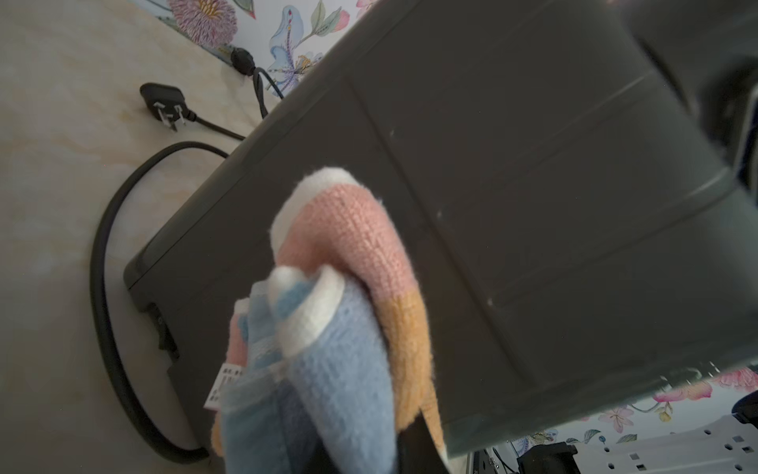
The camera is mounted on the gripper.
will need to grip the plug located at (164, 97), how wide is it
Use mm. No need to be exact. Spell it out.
thirty-three millimetres
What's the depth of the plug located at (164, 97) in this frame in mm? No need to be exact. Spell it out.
two hundred forty-eight millimetres
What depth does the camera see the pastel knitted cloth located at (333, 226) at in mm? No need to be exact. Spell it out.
sixty-three millimetres
